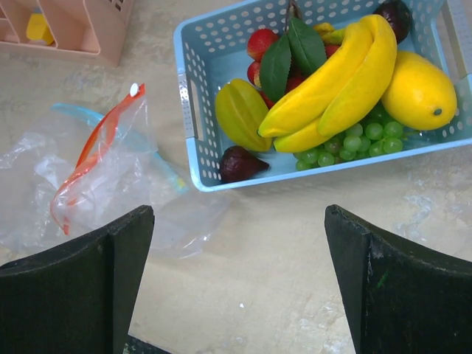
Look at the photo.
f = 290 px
Need depth of the basket at 185,110 from the camera. In inches, please.
About 13.1 inches from the camera.
Q: lateral offset of the basket at 185,110 from the end effector's fingertips. In inches, please.
Maybe 2.5 inches to the left.
